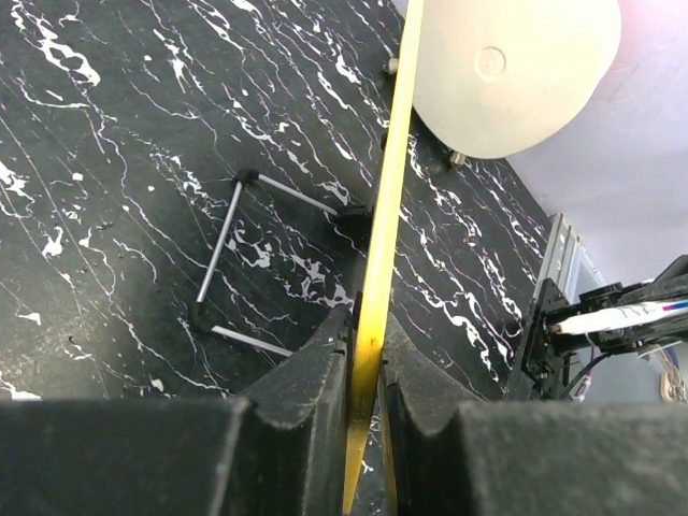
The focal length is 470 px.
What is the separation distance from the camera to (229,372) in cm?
34.5

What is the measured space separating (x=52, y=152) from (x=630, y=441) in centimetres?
37.6

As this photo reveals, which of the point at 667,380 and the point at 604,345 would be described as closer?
the point at 604,345

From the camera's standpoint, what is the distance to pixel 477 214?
65.9 cm

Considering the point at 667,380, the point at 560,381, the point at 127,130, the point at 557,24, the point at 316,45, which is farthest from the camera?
the point at 667,380

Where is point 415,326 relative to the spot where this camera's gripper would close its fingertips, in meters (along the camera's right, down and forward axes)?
(0.070, 0.053, 0.341)

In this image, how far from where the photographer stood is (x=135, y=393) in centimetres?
30.1

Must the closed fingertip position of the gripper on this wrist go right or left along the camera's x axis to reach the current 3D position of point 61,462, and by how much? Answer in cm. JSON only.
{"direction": "left", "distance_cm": 2.6}

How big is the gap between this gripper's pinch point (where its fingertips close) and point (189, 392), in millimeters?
218

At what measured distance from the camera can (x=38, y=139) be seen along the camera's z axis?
32.2 cm

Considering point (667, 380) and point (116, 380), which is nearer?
point (116, 380)

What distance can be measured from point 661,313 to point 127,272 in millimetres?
324

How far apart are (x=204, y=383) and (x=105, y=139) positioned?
19.4cm

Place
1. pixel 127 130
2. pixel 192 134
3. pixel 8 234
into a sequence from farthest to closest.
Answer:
pixel 192 134, pixel 127 130, pixel 8 234

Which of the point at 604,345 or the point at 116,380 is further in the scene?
the point at 604,345

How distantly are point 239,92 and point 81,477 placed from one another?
1.518 feet

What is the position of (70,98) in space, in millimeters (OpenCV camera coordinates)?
(-198, -116, 347)

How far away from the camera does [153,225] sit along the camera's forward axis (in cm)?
35.1

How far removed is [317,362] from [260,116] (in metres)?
0.403

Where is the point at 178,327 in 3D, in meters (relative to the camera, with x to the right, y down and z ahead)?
(-0.116, 0.049, 0.334)

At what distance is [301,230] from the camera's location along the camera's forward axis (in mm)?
441

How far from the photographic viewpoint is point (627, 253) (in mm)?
831

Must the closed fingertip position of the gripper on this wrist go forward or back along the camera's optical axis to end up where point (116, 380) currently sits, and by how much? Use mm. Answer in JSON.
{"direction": "forward", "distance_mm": 148}

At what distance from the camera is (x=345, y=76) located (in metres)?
0.577

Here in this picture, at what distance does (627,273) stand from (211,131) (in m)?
0.803

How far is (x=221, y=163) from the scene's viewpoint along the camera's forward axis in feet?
1.346

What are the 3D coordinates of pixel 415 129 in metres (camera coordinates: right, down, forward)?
(0.099, -0.176, 0.635)
